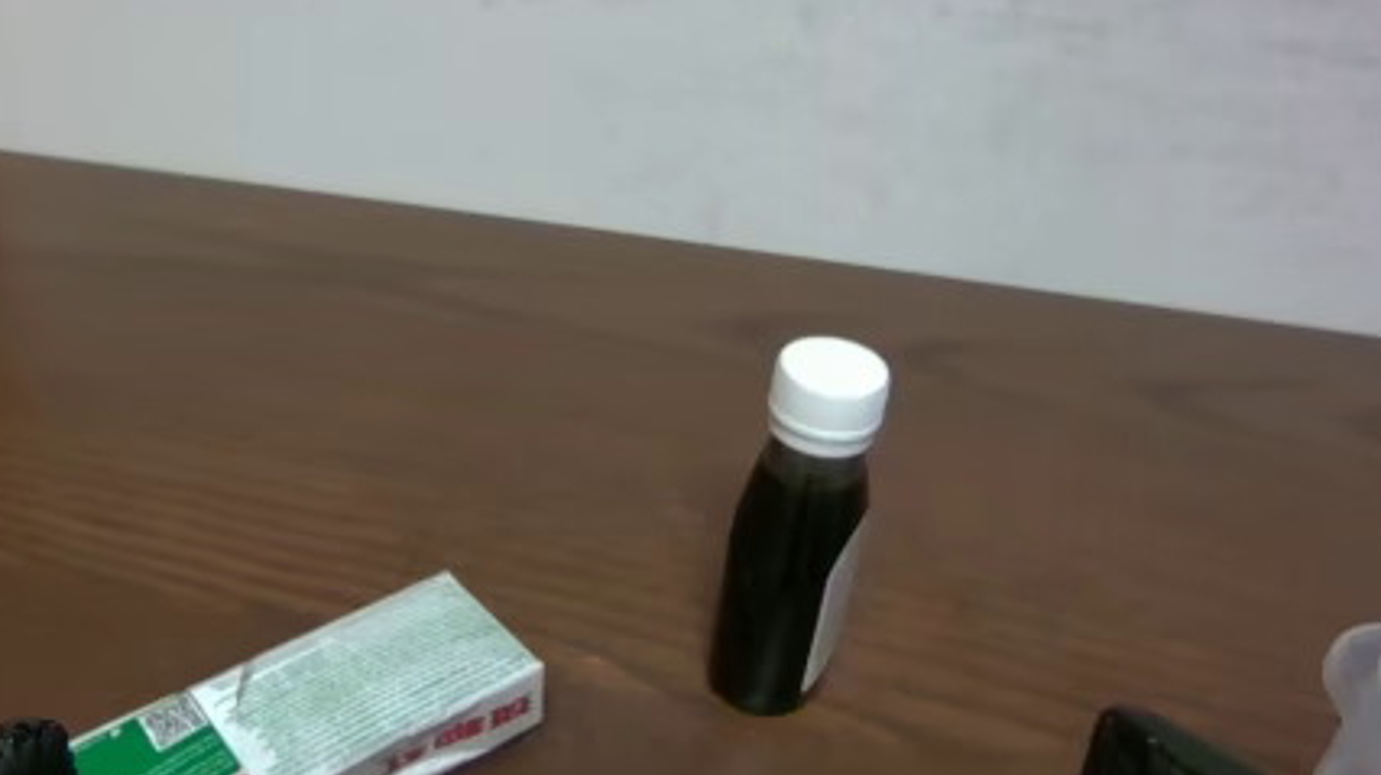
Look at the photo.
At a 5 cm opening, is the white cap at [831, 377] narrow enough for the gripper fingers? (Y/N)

Y

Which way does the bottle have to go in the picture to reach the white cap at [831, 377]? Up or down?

up

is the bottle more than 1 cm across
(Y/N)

Y

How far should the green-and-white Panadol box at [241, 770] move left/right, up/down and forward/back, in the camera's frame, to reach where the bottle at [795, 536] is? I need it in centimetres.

right 14.2 cm, then up 5.3 cm, then forward 3.2 cm

